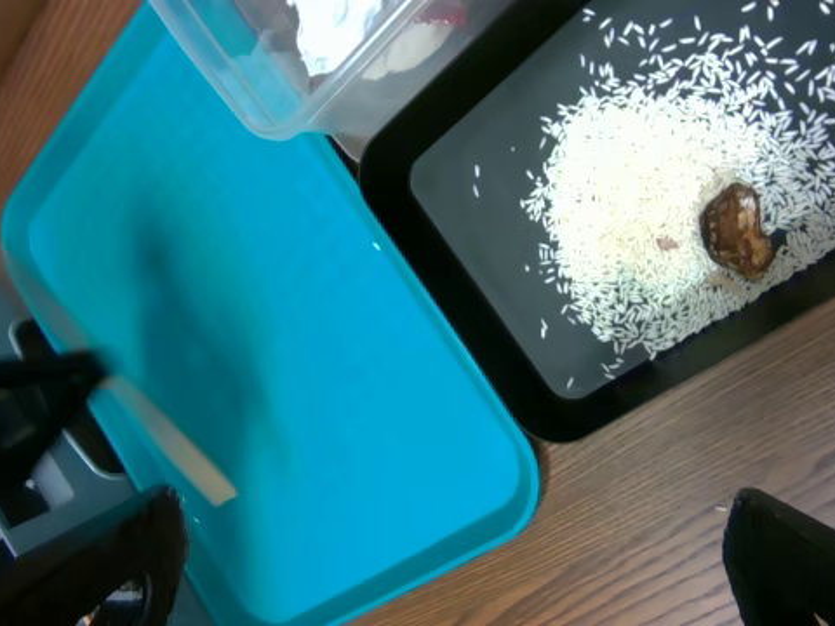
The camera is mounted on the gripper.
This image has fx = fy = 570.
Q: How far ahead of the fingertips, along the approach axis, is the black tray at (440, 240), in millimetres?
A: 243 mm along the approach axis.
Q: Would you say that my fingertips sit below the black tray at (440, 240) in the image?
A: Yes.
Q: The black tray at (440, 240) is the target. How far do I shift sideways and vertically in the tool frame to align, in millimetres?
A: Shift 8 mm to the left and 28 mm down.
